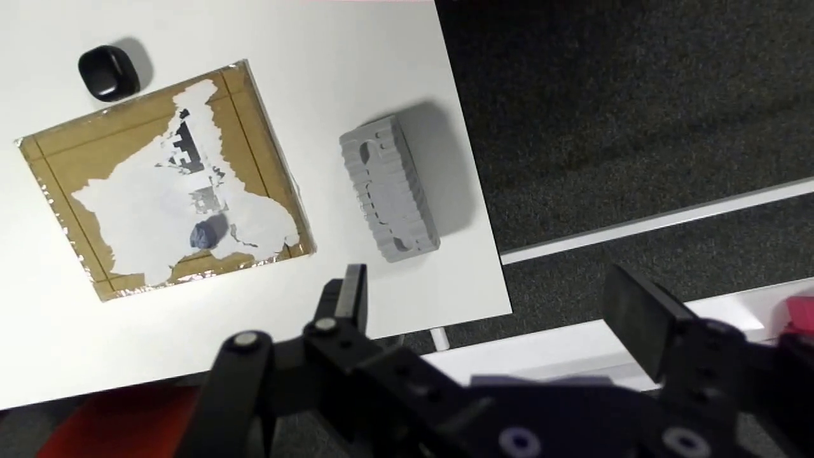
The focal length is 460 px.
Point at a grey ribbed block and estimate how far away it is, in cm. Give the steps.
Pixel: (390, 190)
Edge pixels: (365, 125), (412, 256)
Span in the image = √((412 − 365)² + (256 − 125)²) = 139 px
Actual span ≈ 12.8 cm
Distance = focal length × actual span ÷ span in the image = 460 × 12.8 ÷ 139 = 42.4 cm
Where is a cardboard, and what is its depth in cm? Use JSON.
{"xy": [162, 191], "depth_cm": 49.5}
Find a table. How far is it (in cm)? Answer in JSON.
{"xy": [331, 58], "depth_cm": 43.1}
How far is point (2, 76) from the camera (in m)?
0.477
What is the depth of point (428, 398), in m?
0.087
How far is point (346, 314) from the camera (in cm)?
12.4
